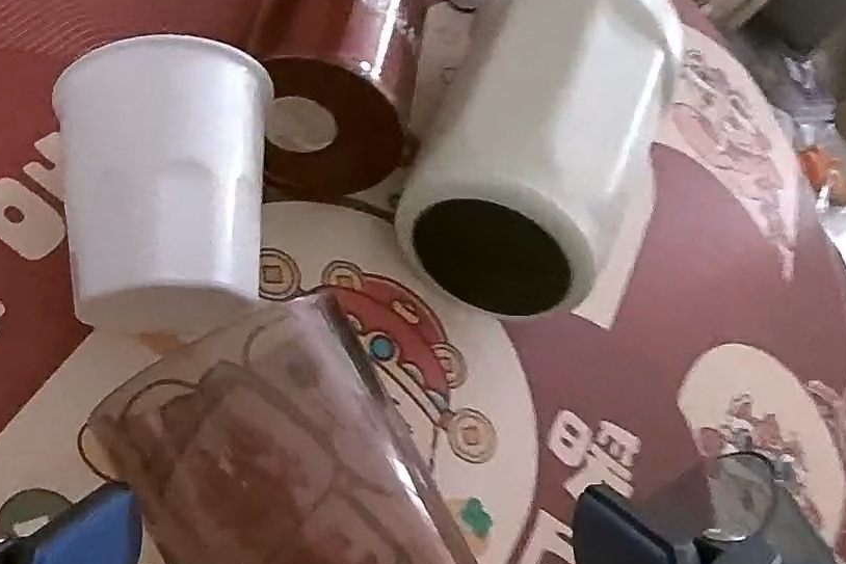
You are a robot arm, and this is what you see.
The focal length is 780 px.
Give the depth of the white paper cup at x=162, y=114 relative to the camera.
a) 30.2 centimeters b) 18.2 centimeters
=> b) 18.2 centimeters
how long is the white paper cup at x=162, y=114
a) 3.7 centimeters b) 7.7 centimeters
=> b) 7.7 centimeters
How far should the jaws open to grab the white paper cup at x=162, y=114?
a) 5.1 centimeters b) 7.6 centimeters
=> a) 5.1 centimeters
